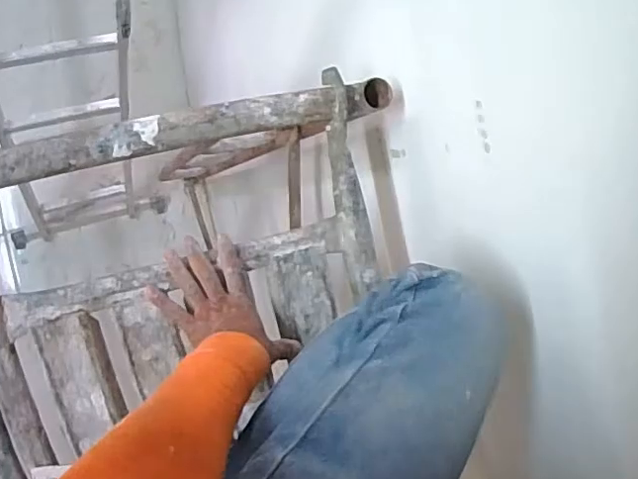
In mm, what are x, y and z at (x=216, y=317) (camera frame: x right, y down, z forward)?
(-113, 82, 654)

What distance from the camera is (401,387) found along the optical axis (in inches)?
18.34

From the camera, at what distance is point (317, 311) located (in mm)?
720

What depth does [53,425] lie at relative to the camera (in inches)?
24.62

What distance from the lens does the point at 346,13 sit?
0.85 meters

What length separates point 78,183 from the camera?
193.6 centimetres

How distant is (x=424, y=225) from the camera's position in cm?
82.0

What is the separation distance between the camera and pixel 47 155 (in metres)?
0.59

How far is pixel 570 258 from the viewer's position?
56.1cm

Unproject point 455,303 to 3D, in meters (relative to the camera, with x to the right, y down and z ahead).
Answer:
(0.117, 0.056, 0.519)

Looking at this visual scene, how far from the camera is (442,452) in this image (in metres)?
0.46
